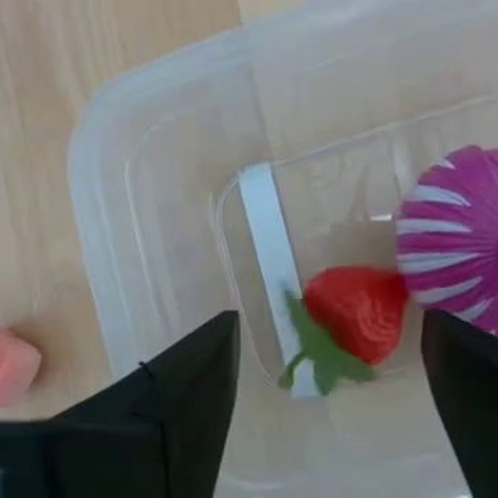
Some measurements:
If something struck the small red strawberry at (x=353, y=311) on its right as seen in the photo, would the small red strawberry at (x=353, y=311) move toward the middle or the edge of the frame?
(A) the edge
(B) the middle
B

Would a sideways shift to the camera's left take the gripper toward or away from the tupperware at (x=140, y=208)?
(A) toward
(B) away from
A

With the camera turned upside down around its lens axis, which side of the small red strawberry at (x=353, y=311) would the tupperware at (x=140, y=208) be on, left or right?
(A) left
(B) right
B

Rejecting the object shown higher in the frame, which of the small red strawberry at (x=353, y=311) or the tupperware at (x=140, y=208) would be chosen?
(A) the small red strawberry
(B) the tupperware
A

